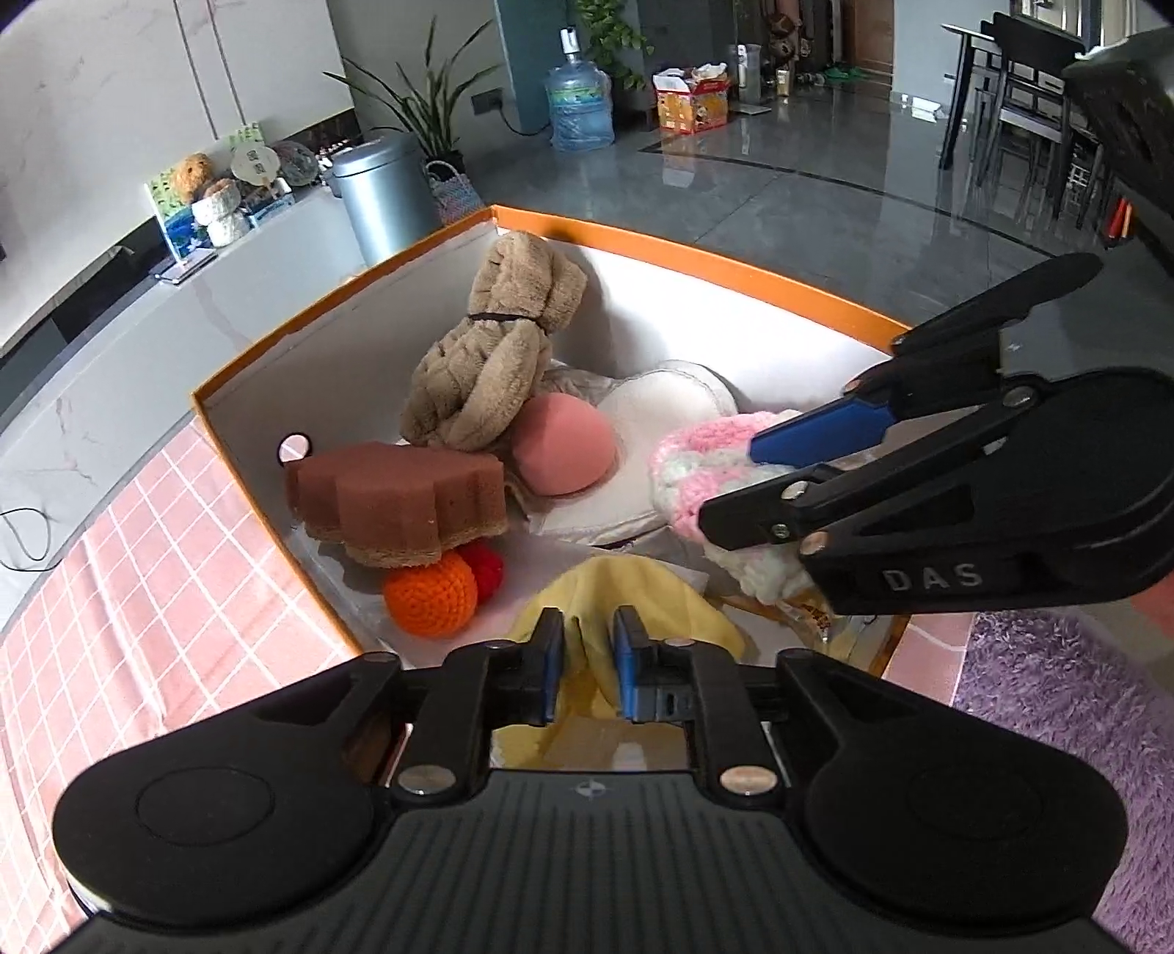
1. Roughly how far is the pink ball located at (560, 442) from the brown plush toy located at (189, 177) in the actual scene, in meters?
1.497 m.
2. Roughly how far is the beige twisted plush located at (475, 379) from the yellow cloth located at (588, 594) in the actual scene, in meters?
0.139 m.
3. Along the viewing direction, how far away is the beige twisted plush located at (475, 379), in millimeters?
241 mm.
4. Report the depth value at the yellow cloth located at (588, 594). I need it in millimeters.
138 mm.
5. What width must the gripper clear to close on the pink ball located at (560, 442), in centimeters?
4.8 cm.
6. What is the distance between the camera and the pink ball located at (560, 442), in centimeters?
25.1 cm.
